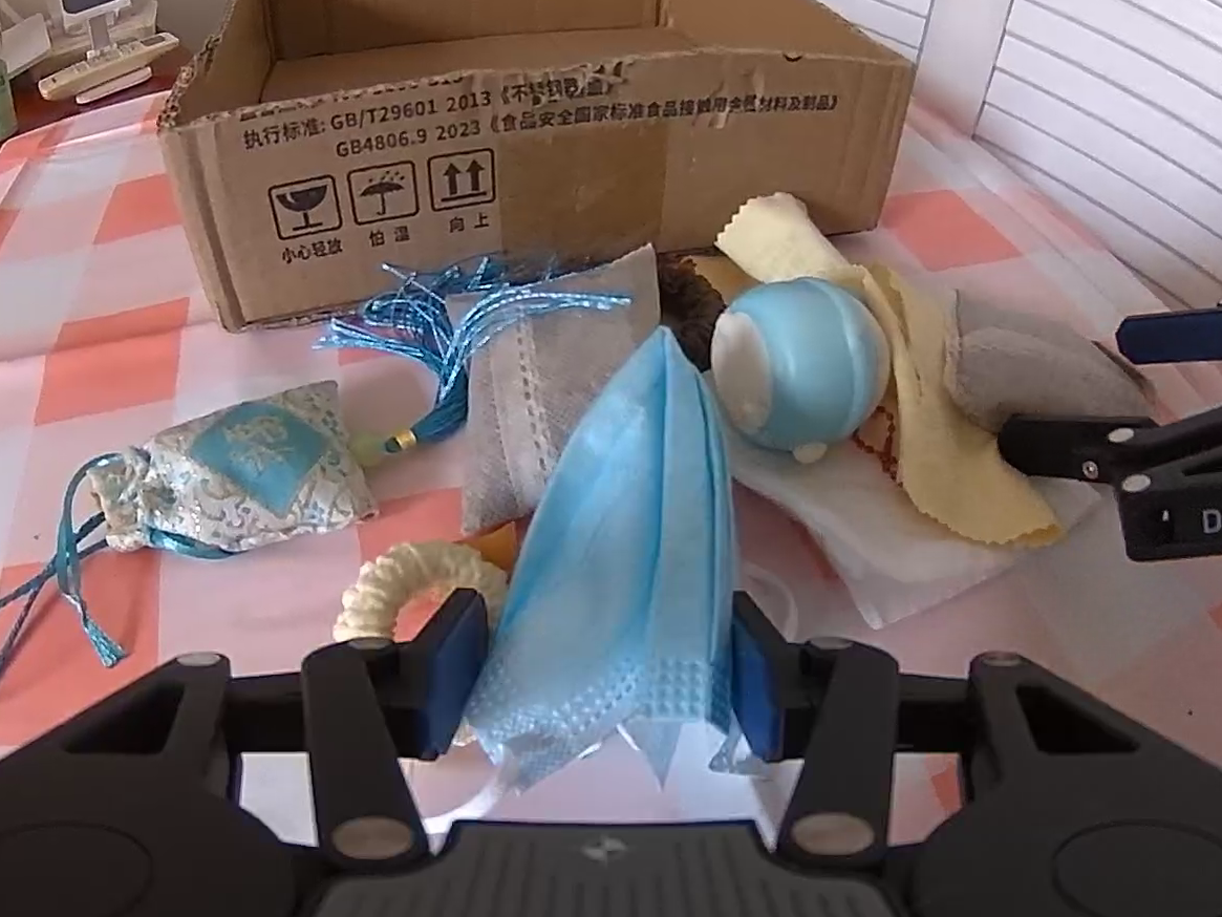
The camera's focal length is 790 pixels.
<question>Teleop here, how wide is the blue ball toy so I can set the jaws in inches? Tell me briefly.</question>
<answer>Something like 1.8 inches.</answer>
<question>Of the white cloth at column 906, row 548 and the yellow cloth at column 938, row 390, which one is farther from the camera? Answer in a sentence.</question>
<answer>The yellow cloth is further away.</answer>
<question>Distance of the blue face mask from the lens in inches? Answer in a sentence.</question>
<answer>It's 5.2 inches away.</answer>
<question>So which is further, the open cardboard box or the patterned drawstring pouch? Tell me briefly.</question>
<answer>Looks like the open cardboard box.</answer>
<question>How far from the camera would you say the blue tassel is in inches? Answer in a sentence.</question>
<answer>That's 9.2 inches.</answer>
